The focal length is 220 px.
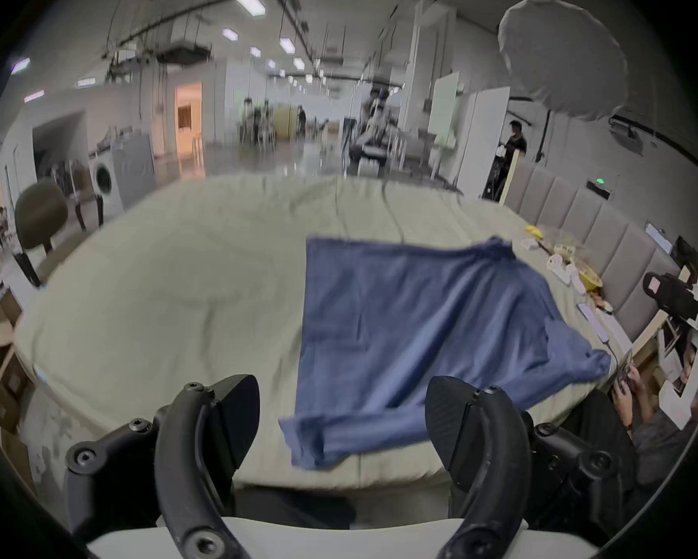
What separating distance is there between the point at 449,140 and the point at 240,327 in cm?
414.9

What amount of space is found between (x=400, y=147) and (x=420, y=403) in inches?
188.04

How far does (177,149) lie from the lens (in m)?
4.575

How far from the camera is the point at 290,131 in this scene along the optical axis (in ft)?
17.665

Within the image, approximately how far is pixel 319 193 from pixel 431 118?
4.327m

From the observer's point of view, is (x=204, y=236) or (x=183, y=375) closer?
(x=183, y=375)

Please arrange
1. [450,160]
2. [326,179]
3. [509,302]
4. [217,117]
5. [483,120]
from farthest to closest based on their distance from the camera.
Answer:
[217,117] > [450,160] > [483,120] > [326,179] > [509,302]

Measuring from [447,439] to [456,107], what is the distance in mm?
4753

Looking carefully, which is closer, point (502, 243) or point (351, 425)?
point (351, 425)

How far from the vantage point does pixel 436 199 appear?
935mm

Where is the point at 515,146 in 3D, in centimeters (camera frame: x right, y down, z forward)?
(306.7, -241.1, 286.9)

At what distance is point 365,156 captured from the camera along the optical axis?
3514 millimetres

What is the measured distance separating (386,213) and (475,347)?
502 mm

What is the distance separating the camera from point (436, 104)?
128.93 inches

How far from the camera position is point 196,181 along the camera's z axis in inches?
33.72

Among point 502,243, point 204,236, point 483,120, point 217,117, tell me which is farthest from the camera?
point 217,117

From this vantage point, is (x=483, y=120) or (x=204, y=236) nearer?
(x=204, y=236)

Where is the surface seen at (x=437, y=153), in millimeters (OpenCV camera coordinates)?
(1752, -2454, 3725)

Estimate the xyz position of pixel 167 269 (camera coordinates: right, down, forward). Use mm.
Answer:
(-376, -20, 364)

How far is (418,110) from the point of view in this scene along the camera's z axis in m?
4.305

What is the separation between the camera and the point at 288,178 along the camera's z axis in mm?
914

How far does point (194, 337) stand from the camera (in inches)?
10.49

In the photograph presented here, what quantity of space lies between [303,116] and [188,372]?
6965 millimetres
